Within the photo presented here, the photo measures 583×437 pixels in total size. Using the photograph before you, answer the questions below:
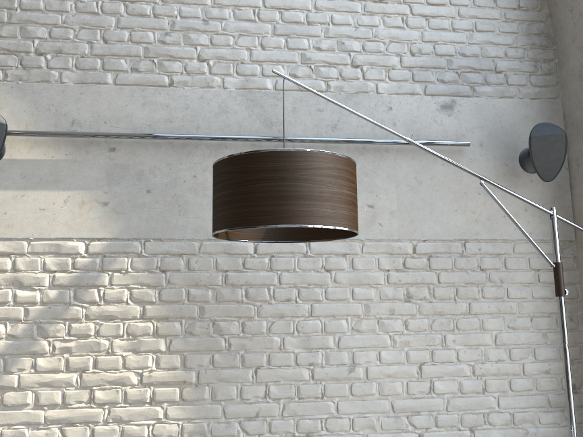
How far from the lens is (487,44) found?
333 cm

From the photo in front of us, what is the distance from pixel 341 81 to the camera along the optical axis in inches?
125

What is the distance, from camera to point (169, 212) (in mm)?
2945

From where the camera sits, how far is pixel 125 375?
281cm

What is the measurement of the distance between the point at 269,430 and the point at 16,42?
2293 mm

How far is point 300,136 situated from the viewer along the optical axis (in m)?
3.10

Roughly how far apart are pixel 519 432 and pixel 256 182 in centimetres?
200

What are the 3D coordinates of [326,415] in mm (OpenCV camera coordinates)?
(167, 947, 2924)

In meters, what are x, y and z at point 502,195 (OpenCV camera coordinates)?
(1.12, -0.13, 3.21)

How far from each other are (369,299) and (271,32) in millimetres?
1495

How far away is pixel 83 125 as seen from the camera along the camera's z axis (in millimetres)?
2941

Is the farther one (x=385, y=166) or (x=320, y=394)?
(x=385, y=166)

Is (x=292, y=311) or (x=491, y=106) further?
(x=491, y=106)

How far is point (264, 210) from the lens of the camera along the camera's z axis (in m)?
2.02

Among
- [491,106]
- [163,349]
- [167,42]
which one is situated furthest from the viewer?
[491,106]

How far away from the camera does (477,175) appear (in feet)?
8.80

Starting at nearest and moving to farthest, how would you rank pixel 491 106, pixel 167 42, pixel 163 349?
pixel 163 349 → pixel 167 42 → pixel 491 106

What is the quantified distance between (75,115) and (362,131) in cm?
147

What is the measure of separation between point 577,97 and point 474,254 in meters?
1.02

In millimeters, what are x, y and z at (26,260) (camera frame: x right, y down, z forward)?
(-1258, 200, 2817)

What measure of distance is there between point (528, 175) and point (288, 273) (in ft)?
4.63

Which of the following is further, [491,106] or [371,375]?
[491,106]

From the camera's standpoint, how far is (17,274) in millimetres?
2803
